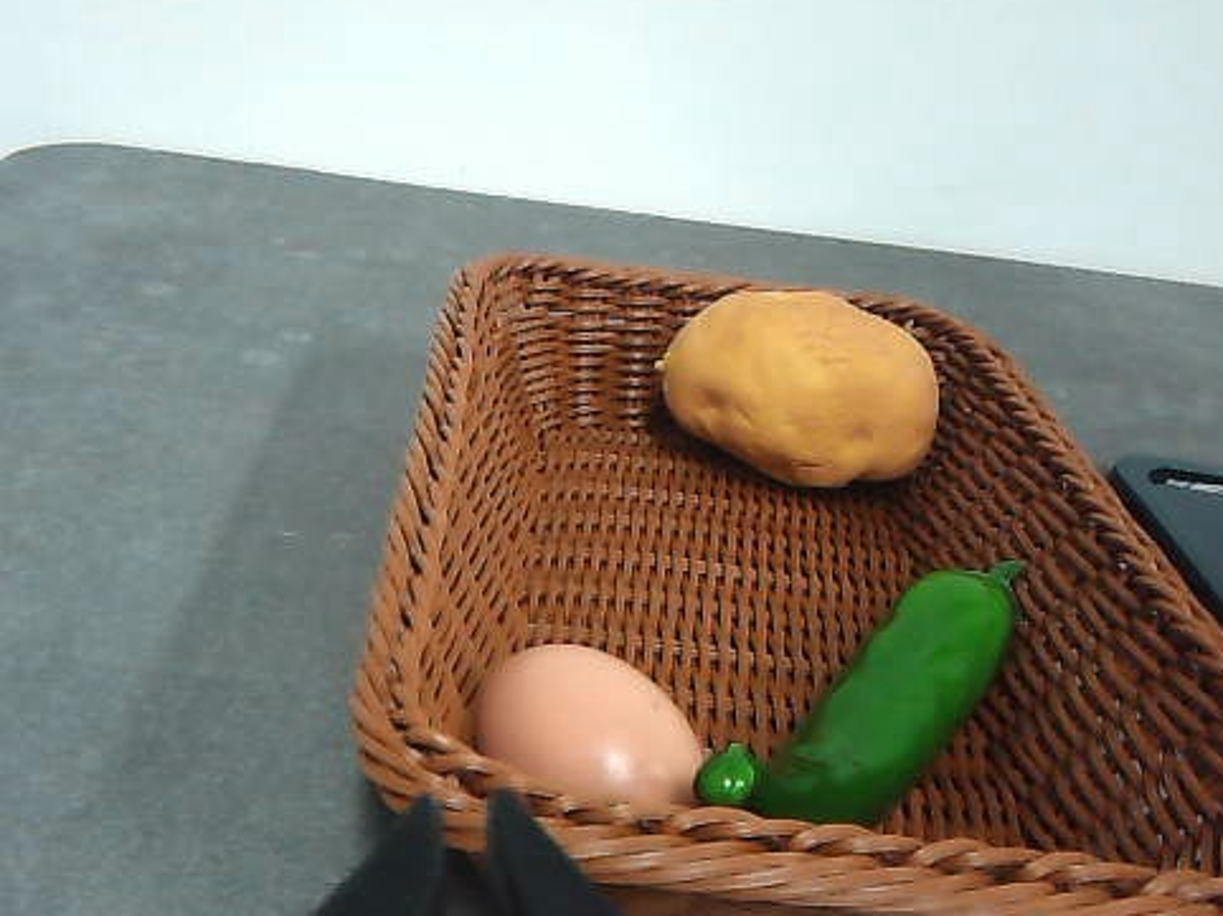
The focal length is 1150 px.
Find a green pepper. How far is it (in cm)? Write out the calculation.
Position in the image: (922, 671)
Opposite edges: (847, 667), (928, 761)
Span in pixels = √((928 − 847)² + (761 − 667)²) = 124 px
Physical span ≈ 3.0 cm
Distance from the camera = focal length × physical span ÷ span in pixels = 1150 × 3.0 ÷ 124 = 27.8 cm
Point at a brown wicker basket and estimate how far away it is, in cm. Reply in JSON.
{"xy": [567, 501], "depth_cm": 39.0}
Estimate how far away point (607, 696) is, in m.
0.248
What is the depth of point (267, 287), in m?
0.542
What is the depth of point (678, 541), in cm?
37.2
